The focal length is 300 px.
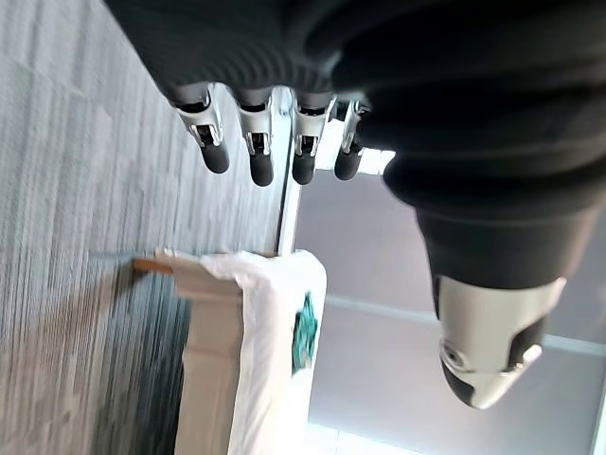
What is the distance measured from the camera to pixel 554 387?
1.78m

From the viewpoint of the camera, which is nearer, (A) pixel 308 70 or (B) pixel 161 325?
(A) pixel 308 70

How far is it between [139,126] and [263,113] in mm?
905

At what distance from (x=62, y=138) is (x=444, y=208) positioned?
0.86 meters

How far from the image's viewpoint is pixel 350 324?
204.5 cm

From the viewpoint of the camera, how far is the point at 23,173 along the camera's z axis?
1.965 feet

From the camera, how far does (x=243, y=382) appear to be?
817 millimetres

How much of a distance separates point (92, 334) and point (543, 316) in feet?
3.28

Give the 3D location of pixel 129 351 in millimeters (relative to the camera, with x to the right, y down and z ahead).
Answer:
(-567, 336, 940)

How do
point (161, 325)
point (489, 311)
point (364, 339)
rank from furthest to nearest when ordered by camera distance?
point (364, 339), point (161, 325), point (489, 311)

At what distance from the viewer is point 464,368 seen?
0.400 feet

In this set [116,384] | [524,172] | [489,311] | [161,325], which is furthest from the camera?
[161,325]

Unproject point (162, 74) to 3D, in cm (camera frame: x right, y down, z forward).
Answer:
(-4.2, -4.9, 8.6)

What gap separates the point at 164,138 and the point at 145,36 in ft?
3.38

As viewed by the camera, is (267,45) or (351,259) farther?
(351,259)

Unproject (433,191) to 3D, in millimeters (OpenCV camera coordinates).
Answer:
(31, -13, 74)

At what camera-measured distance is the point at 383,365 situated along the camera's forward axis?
1992mm

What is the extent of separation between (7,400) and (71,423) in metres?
0.21

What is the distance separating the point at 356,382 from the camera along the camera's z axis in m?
2.01

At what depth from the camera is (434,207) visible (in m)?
0.08

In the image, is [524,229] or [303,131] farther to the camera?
[303,131]

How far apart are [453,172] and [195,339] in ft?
2.96

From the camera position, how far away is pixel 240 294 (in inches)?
32.70
